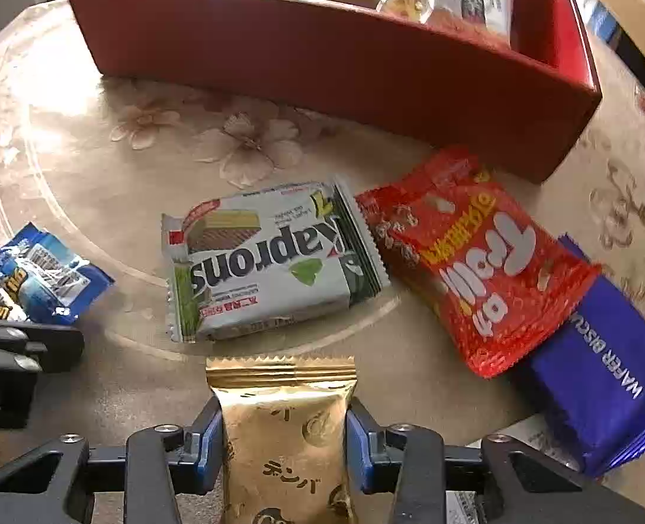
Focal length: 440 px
Check which of the gold foil packet at (286,459) and the purple wafer biscuit pack at (609,370) is farther from the camera. -> The purple wafer biscuit pack
How far away from the viewer does the red box at (318,56) sit (mm)? No need to be exact. -> 189 mm
Camera distance of point (282,517) (mm)? No need to be exact. -> 108 mm
How far does the camera sit from the floral tablecloth at (64,157) (mm)? No need to be exact. -> 207 mm
How far does the camera sit from the red snack bag at (478,257) (mm)? No need to be exact. -> 171 mm
Camera distance of point (114,365) (mm)? No need to be exact. -> 158 mm
depth from camera for point (115,135)
In mm, please. No need to be exact. -> 214 mm
